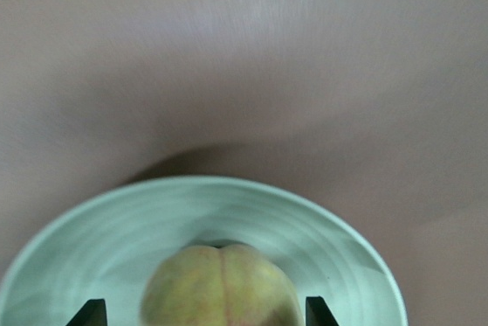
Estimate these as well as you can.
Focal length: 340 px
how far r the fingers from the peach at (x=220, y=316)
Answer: About 21 mm.
